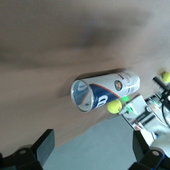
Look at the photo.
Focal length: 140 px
The true width of the can at pixel column 104, row 90 is 8.3 centimeters.
